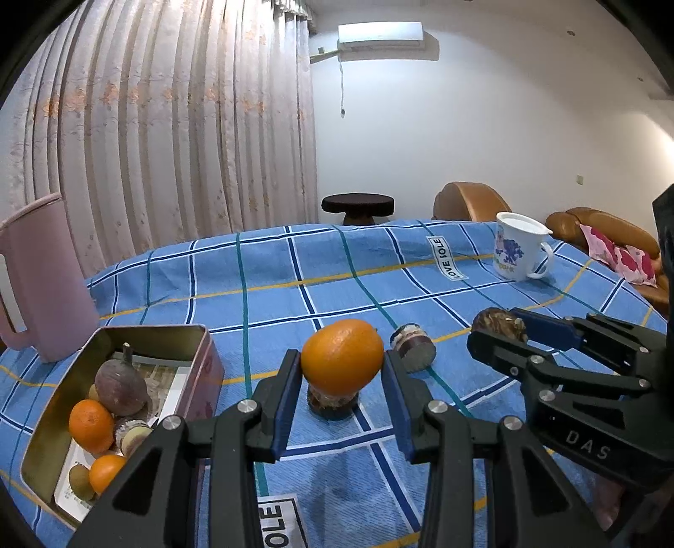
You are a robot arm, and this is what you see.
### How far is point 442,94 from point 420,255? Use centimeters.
roughly 254.6 cm

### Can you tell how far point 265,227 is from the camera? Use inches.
roughly 70.5 in

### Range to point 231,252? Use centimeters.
roughly 35.6 cm

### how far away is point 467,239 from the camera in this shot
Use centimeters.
roughly 42.4 cm

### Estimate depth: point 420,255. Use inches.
roughly 15.5 in

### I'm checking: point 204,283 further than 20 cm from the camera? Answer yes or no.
yes

